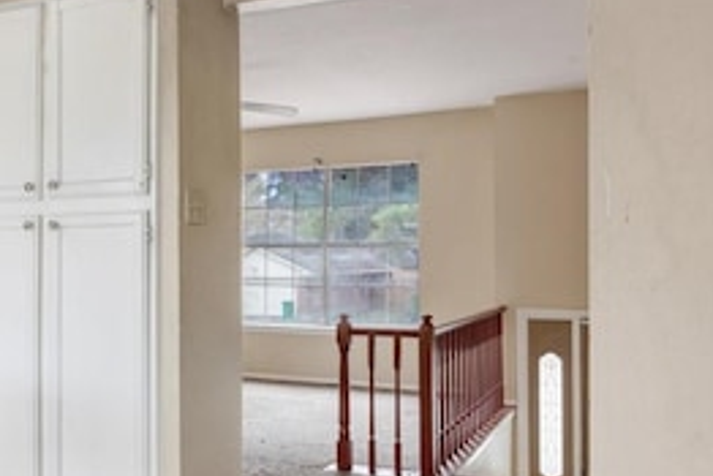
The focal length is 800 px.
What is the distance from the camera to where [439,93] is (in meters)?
6.60

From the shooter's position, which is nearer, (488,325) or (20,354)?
(20,354)

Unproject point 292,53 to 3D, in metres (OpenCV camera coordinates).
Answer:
(-0.43, -1.14, 5.03)

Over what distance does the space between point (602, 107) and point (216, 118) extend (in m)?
1.36

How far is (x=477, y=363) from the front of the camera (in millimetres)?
5703

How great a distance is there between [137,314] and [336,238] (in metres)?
5.49

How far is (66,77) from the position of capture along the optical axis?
2.85 meters

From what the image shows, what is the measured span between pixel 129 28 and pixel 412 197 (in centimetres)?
525

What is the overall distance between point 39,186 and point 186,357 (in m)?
0.86

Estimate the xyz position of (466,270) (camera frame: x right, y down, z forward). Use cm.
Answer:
(92, 31, 753)

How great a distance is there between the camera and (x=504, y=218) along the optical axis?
6.49 meters

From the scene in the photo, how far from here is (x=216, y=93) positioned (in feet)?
9.85

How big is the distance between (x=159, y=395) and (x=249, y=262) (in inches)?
230

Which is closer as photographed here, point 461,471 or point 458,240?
point 461,471

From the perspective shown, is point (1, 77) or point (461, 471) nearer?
point (1, 77)

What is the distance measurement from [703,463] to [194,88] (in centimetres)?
192

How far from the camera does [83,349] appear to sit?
278 cm

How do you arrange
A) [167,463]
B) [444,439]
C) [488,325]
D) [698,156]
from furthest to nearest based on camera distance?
[488,325] → [444,439] → [167,463] → [698,156]

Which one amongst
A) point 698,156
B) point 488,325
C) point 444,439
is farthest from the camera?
point 488,325

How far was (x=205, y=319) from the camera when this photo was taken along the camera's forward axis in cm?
287

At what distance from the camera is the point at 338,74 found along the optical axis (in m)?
5.73

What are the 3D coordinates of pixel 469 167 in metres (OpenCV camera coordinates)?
(0.93, -0.61, 7.51)

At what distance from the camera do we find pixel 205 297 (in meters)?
2.88
